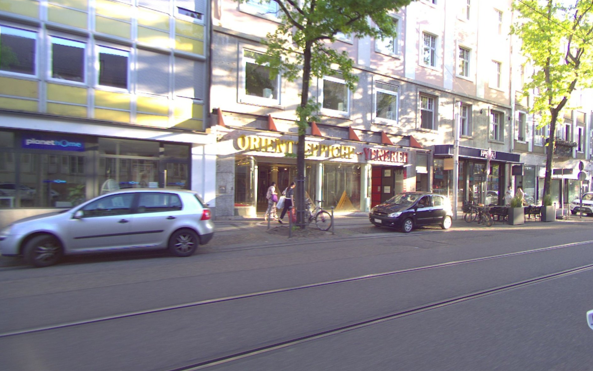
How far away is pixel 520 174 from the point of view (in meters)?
26.7

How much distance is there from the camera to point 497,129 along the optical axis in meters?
24.0

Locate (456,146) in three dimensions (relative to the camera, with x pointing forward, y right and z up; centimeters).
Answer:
(1956, 1008, 233)

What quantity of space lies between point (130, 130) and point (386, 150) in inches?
513

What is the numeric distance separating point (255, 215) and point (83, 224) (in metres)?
8.14

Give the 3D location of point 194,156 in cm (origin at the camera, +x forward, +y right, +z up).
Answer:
(1277, -416, 112)

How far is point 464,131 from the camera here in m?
22.1

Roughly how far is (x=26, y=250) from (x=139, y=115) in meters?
6.99

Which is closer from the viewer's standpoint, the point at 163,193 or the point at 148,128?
the point at 163,193

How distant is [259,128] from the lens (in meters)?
12.5

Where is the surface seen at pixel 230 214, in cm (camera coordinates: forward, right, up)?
(1351, -284, -122)

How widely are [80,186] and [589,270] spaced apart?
14.2m

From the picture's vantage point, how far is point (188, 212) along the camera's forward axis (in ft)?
23.3

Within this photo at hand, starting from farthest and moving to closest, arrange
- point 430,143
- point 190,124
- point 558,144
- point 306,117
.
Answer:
1. point 558,144
2. point 430,143
3. point 190,124
4. point 306,117

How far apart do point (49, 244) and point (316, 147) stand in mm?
11503

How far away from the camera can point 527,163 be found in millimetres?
26194

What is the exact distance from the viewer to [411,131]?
62.3ft

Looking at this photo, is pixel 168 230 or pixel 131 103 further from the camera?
pixel 131 103

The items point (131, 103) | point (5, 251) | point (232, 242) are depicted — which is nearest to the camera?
point (5, 251)

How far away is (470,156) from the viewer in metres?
21.5

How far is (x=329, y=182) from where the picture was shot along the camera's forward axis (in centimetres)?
2136

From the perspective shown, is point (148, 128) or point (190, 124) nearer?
point (148, 128)

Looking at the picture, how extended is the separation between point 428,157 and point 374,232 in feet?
36.2
